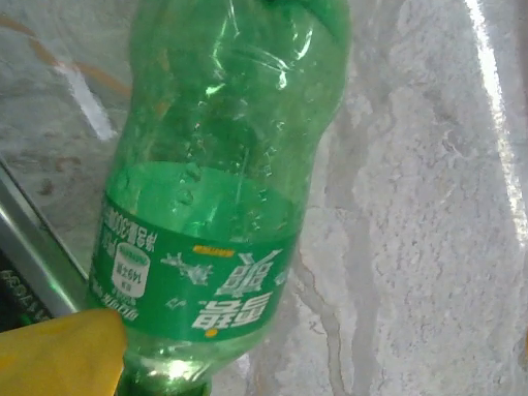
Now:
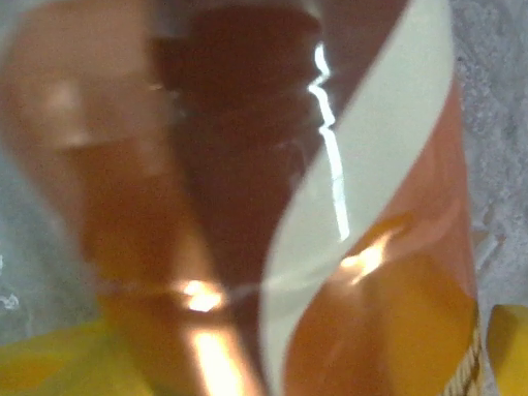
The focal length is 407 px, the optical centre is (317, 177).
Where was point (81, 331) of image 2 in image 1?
on the gripper
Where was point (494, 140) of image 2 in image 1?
out of view
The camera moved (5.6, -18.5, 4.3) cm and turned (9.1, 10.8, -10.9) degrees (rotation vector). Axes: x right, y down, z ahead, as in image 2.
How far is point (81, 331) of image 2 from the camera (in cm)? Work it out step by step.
Same point in image 1: it moves with the camera, so can't triangulate
Estimated depth ~ 7.8 cm
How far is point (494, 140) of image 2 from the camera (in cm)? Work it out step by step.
Same point in image 1: out of view, so can't triangulate
Estimated depth ~ 11.9 cm
